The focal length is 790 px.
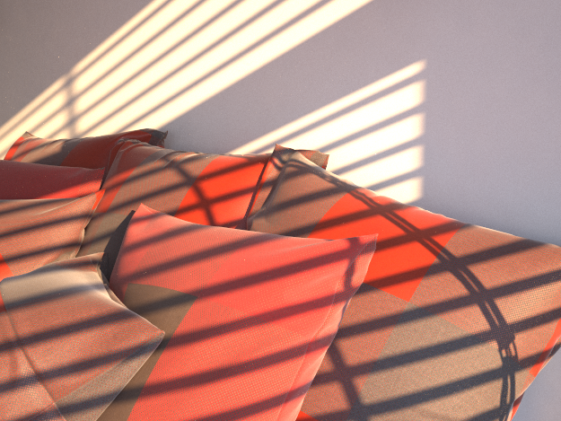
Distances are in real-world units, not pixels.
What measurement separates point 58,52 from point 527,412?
2.07m

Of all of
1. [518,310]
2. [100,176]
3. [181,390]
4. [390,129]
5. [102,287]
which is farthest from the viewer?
[100,176]

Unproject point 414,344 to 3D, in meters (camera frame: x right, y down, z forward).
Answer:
(0.23, 0.23, 1.36)

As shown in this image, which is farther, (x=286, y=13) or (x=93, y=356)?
(x=286, y=13)

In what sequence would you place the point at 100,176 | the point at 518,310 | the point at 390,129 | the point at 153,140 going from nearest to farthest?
the point at 518,310 < the point at 390,129 < the point at 100,176 < the point at 153,140

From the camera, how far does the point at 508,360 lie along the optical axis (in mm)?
1360

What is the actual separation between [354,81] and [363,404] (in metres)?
0.83

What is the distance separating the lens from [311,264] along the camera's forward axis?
51.0 inches

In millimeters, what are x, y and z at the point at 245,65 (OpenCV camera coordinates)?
(-95, -390, 2156)

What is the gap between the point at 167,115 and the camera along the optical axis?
8.06 feet

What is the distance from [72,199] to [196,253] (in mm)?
712

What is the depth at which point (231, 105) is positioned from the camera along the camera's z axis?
2227 mm

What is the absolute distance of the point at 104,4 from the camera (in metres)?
2.63

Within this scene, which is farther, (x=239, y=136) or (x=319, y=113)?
(x=239, y=136)

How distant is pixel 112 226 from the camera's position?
77.8 inches

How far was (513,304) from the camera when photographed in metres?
1.37

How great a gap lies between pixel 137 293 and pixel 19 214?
2.06 ft

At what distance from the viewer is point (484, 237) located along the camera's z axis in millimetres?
1466

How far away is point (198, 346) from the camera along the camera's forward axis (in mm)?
1297

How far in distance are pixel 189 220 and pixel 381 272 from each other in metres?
0.57

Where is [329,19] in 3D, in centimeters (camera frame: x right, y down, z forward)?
(12, -46, 191)

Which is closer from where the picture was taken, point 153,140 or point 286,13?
point 286,13

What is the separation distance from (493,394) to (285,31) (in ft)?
3.53
